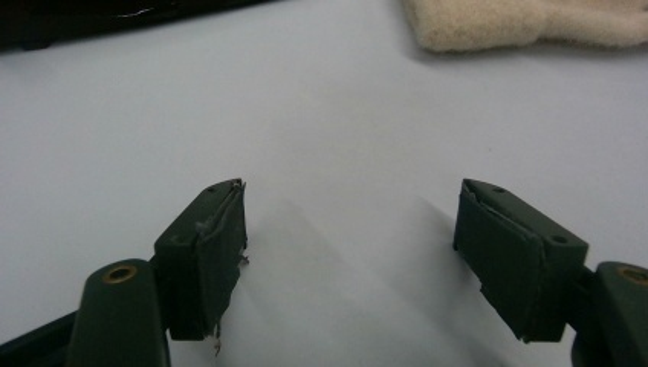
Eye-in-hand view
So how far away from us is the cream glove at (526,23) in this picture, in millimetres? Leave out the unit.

137

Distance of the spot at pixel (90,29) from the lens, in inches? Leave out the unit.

6.1

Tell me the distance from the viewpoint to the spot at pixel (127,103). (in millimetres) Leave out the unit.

137

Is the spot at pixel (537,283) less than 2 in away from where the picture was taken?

No

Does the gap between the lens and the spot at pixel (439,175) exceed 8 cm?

Yes

